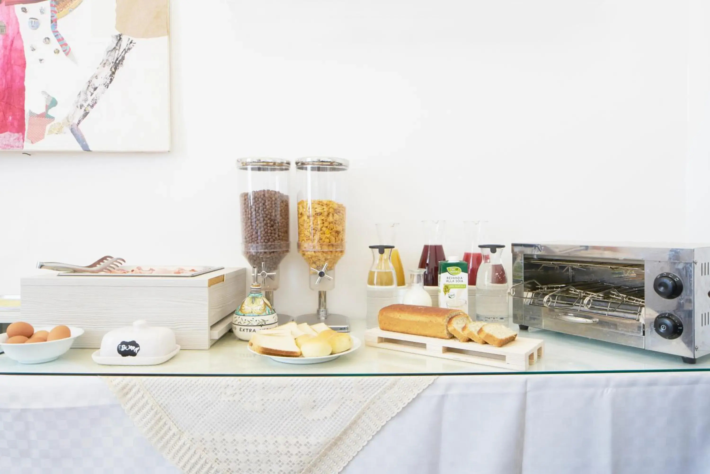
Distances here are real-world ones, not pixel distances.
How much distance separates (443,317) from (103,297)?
0.82 m

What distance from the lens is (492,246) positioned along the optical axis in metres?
1.22

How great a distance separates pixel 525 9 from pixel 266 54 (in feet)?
2.78

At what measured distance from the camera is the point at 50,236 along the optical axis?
1.49 metres

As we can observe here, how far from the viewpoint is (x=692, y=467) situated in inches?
36.9

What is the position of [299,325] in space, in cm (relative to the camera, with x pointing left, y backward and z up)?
(14, -114, -22)

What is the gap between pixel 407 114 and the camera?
1.47 m

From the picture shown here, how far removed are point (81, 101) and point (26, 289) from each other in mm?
645

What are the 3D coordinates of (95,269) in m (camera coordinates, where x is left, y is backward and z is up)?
(0.69, -1.21, -0.09)

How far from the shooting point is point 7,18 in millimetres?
1433

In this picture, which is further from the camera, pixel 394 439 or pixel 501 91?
pixel 501 91

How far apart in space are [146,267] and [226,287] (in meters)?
0.28

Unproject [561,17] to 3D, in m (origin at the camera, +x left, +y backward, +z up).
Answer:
(-0.66, -1.45, 0.70)

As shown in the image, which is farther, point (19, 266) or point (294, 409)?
point (19, 266)

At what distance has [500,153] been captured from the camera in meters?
1.47

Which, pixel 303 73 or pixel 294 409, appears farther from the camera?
pixel 303 73

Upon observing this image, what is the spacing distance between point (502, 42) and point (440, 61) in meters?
0.21

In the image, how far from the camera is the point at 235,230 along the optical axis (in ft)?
4.87

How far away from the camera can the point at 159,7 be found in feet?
4.70

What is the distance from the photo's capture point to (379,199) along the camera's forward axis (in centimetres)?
148

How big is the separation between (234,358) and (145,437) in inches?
9.0
